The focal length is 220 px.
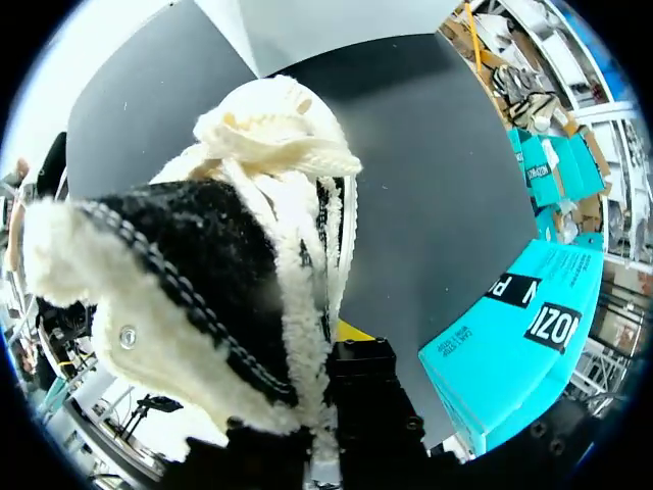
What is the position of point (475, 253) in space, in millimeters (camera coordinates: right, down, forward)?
(192, 13, 232)

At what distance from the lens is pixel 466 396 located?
0.448 ft

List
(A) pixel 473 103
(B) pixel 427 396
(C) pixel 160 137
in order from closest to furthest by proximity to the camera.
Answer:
(C) pixel 160 137, (A) pixel 473 103, (B) pixel 427 396

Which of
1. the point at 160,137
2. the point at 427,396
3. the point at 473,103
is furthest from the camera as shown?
the point at 427,396

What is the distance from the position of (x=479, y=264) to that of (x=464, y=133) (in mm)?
175

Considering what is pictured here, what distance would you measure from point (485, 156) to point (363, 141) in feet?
0.585

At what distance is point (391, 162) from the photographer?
206mm

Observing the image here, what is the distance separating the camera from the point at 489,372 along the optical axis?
14.2 centimetres

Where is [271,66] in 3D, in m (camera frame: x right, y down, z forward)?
(-0.060, -0.189, 0.167)

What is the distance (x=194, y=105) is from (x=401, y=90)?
0.792 ft

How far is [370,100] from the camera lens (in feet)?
0.638

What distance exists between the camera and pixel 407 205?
21.4cm

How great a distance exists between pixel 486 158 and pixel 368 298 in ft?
0.802

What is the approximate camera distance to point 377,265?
0.717 feet

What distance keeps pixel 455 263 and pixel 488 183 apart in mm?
122

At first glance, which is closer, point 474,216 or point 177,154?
point 177,154

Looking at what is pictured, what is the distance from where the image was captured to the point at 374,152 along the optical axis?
0.665ft

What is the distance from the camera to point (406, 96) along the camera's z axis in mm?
197

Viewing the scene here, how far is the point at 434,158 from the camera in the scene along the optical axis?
21.0cm

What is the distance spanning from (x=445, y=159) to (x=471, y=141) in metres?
0.063

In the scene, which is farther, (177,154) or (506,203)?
(506,203)

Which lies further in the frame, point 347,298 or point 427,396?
point 427,396

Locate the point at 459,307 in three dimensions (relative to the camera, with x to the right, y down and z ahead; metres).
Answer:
(0.177, 0.086, 0.240)
